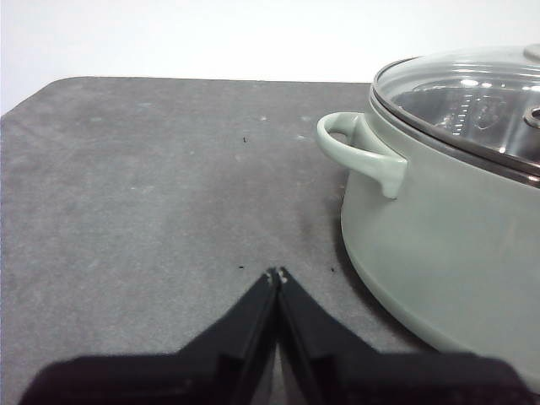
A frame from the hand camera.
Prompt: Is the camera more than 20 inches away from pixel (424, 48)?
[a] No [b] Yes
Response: b

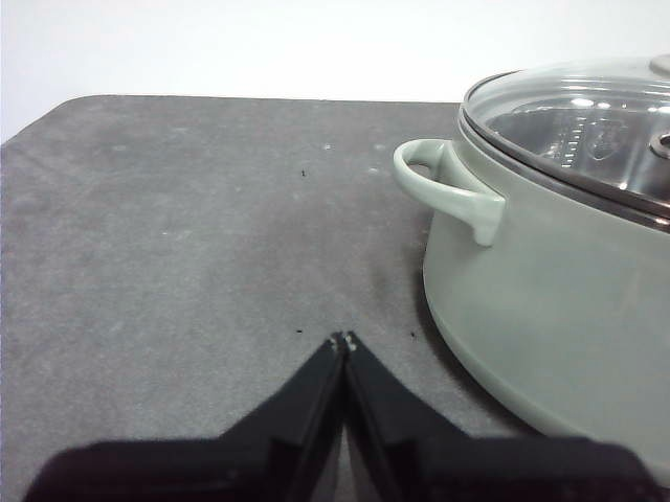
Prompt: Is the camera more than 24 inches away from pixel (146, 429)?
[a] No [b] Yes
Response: a

